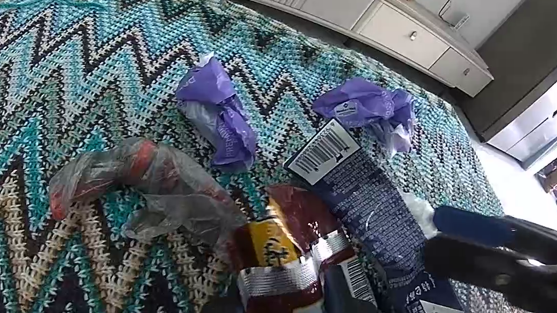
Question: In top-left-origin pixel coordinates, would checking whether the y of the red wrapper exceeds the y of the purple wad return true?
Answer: yes

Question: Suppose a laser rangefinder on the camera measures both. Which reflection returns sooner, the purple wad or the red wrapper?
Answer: the red wrapper

